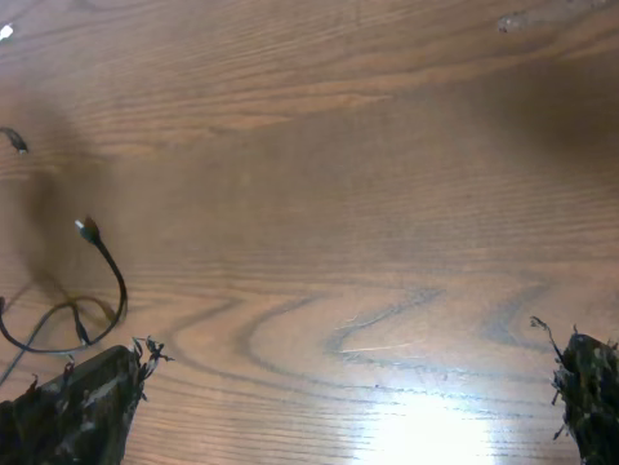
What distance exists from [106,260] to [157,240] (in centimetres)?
8.1

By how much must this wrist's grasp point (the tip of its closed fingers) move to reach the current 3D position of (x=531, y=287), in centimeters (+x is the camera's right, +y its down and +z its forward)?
(16.4, 0.8, 21.4)

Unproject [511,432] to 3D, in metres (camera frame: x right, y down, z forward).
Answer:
(0.151, 0.149, 0.302)

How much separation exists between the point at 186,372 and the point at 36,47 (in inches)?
21.38

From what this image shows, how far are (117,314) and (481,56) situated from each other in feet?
1.519

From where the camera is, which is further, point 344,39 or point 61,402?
point 344,39

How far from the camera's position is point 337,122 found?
0.404 m

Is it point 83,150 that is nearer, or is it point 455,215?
point 455,215

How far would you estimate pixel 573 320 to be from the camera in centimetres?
29.3

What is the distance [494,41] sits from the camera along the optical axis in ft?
1.141

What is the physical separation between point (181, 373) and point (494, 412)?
304 millimetres

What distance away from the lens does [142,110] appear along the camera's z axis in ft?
1.725

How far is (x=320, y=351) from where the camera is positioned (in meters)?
0.378

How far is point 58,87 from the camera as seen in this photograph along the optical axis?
0.607 meters

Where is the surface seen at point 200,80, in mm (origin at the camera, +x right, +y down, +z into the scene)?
(-125, -175, 491)

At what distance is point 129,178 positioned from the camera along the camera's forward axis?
0.517 metres

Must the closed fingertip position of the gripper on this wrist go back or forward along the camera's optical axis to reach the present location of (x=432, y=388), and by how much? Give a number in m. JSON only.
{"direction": "forward", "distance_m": 0.236}

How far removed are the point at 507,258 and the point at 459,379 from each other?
0.102m

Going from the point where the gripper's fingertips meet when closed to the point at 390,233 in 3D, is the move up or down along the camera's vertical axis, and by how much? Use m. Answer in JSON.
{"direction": "up", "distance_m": 0.034}

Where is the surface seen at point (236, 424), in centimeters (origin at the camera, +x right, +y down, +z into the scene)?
(-6.9, 18.3, 40.5)

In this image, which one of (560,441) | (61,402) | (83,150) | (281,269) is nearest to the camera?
(61,402)

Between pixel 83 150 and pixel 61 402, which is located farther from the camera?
pixel 83 150

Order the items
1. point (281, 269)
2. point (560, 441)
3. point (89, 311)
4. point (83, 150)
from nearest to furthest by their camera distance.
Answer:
point (560, 441) < point (281, 269) < point (89, 311) < point (83, 150)

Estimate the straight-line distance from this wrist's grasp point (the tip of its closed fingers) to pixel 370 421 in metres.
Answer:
0.287

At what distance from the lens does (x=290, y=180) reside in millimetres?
418

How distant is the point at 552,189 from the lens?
312mm

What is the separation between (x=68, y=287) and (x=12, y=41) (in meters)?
0.421
